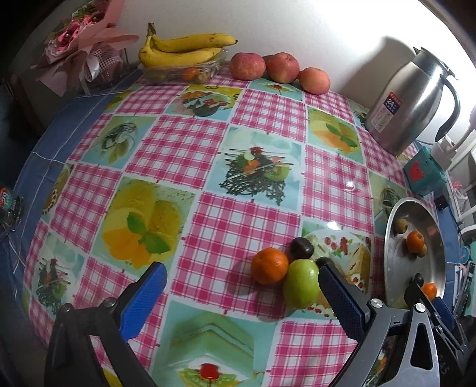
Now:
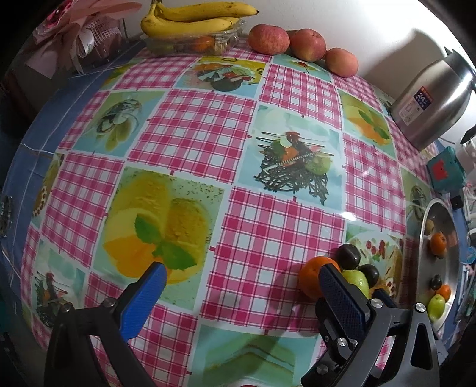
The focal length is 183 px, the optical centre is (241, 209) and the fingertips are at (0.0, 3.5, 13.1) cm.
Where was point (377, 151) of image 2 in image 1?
[342, 158]
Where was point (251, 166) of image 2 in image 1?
[218, 176]
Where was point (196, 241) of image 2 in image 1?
[171, 232]
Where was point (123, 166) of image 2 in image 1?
[121, 176]
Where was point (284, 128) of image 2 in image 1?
[249, 145]
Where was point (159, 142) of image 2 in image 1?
[150, 158]
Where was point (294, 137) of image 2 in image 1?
[258, 151]
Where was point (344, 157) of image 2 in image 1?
[304, 165]
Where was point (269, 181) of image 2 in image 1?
[231, 187]
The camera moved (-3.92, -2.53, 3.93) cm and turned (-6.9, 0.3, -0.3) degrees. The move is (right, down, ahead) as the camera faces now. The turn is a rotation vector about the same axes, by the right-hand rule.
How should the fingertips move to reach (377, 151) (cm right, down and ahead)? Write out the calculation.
Same point in image 1: (342, 158)
Lens distortion: too large to triangulate
Depth by eye ≈ 20.5 cm
Right of the camera ≈ 20.2 cm
Down from the camera ≈ -8.6 cm
Offset = (right, down, depth) - fingertips = (20.2, -8.6, 20.5) - (0.0, 3.5, 13.1) = (20.2, -12.1, 7.4) cm
Would closing now pinch that exact spot? no
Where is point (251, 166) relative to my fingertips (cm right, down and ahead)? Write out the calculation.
Same point in image 1: (218, 176)
Lens distortion: small
With the camera's turn undone = (218, 176) rotated by (6.9, -0.3, 0.3) degrees = (217, 152)
Parallax in x = 217 - 251 = -34 px
Pixels from centre = 217 - 241 = -24 px
Depth = (focal length × move right - pixels from centre × move ahead) / parallax = (183 × (-3.92) - (-24) × 3.93) / (-34) = (-717.36 - (-94.32)) / (-34) = -623.04 / (-34) = 18.3 cm
Right of the camera = (x - centre x) × depth / focal length = (251 - 241) × 18.3 / 183 = 1.0 cm
Down from the camera = (y - centre y) × depth / focal length = (166 - 209) × 18.3 / 183 = -4.3 cm
Offset = (right, down, depth) - fingertips = (1.0, -4.3, 18.3) - (0.0, 3.5, 13.1) = (1.0, -7.8, 5.2) cm
Would closing now pinch that exact spot? no
